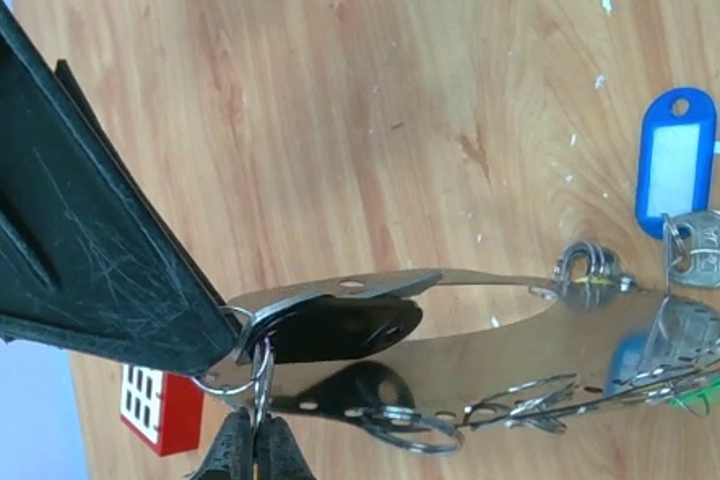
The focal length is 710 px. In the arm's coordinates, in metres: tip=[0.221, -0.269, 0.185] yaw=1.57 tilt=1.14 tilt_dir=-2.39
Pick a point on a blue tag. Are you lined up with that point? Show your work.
Blue tag: at (680, 117)
Where the gripper would land if it went straight down: (660, 356)
Gap right in the image ≈ 0.000 m
Gap up in the image ≈ 0.080 m
Image right, in the arm's axes = (cos(yaw), sin(yaw)) = (cos(1.57), sin(1.57)) = (0.001, 1.000)
Image up, in the arm's axes = (-sin(yaw), cos(yaw)) = (-1.000, 0.001)
Move = gap right × image right + gap up × image up = 0.000 × (0.001, 1.000) + 0.080 × (-1.000, 0.001) = (-0.080, 0.000) m
Goal = tip + move = (0.221, -0.269) + (-0.080, 0.000) = (0.141, -0.269) m
Length of the move = √((-0.080)² + 0.000²) = 0.080 m
Lined up (within 0.02 m)? 0.080 ≥ 0.02, so no
